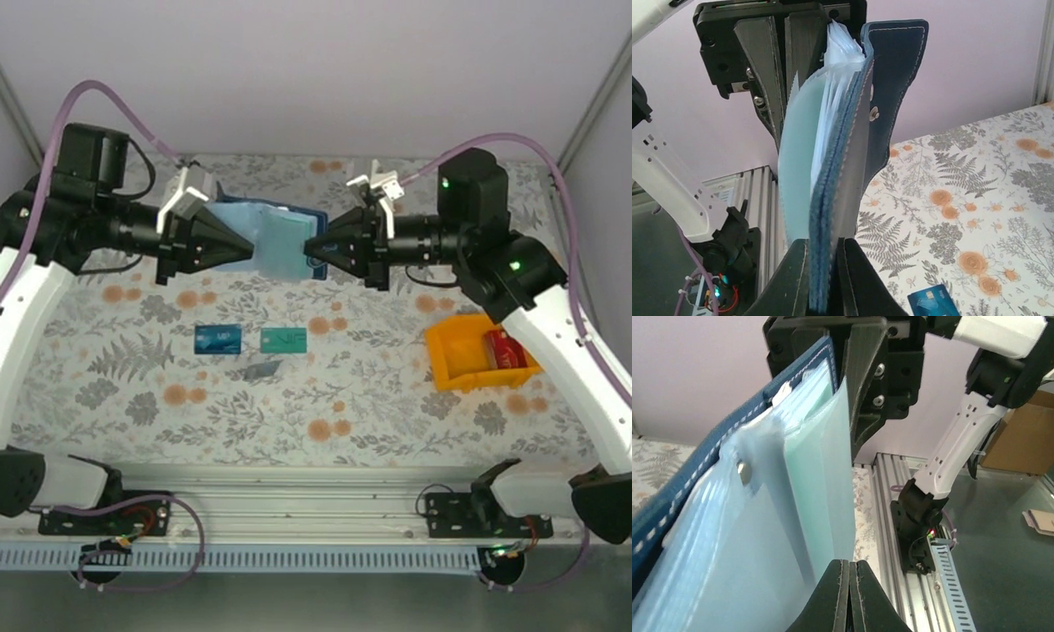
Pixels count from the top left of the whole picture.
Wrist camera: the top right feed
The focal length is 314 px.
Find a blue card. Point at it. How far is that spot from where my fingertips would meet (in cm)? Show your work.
Where the fingertips would meet: at (829, 255), depth ~ 9.5 cm
Blue card: at (935, 301), depth ~ 46.3 cm
Ahead = object depth - fingertip depth = 46.3 - 9.5 = 36.8 cm
Right of the fingertips ~ 16.6 cm
Down from the fingertips ~ 20.1 cm
Distance = sqrt(ahead**2 + right**2 + down**2) = sqrt(36.8**2 + 16.6**2 + 20.1**2) = 45.1 cm
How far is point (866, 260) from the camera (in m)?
0.075
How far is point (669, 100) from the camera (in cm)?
70.4
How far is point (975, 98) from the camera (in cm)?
78.0
